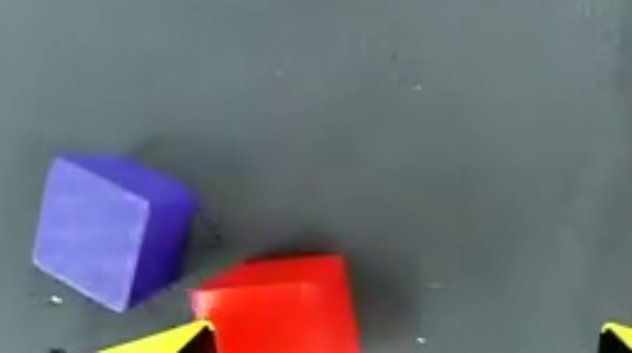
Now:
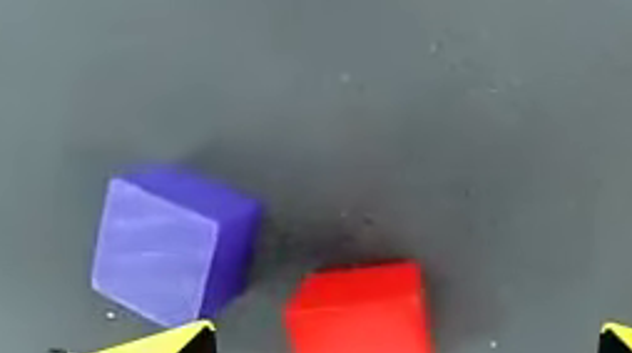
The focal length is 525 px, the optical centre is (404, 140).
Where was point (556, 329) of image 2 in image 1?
[491, 325]
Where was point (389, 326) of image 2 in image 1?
[313, 317]
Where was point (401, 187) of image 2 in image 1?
[330, 179]
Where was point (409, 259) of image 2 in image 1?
[335, 251]
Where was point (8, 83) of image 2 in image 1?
out of view
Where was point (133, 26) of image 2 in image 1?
[87, 21]
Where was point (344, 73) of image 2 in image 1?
[278, 68]
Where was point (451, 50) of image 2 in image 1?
[381, 48]
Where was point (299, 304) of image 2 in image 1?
[223, 285]
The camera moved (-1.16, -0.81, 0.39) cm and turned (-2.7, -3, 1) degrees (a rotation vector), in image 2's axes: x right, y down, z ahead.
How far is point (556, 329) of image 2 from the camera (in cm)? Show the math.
Match in image 1: (491, 325)
Lens distortion: too large to triangulate
Estimated depth ~ 13.7 cm
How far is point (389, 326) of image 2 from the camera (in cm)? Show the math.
Match in image 1: (313, 317)
Lens distortion: too large to triangulate
Estimated depth ~ 10.7 cm
